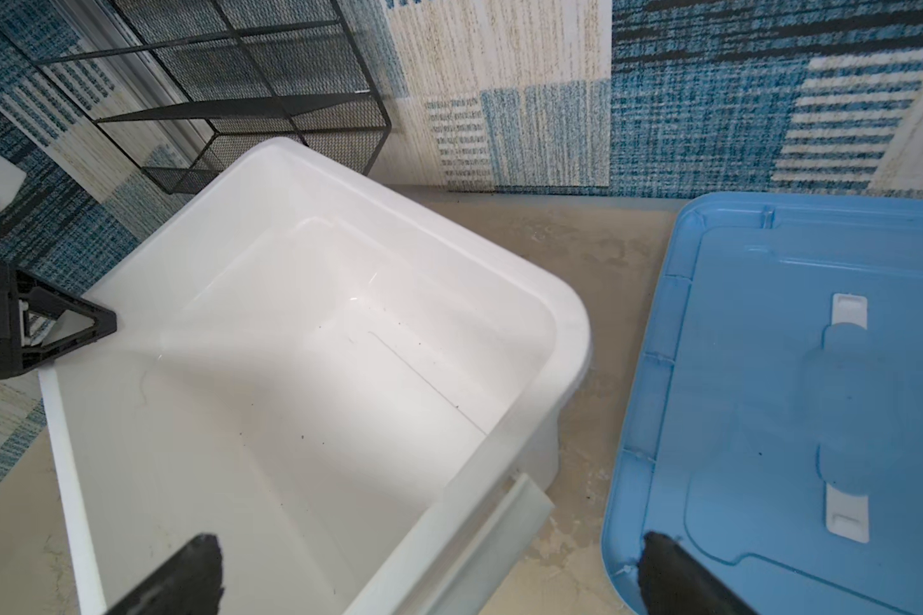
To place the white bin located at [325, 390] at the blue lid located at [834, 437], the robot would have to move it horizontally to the right in the image.
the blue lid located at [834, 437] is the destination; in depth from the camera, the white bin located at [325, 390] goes closer
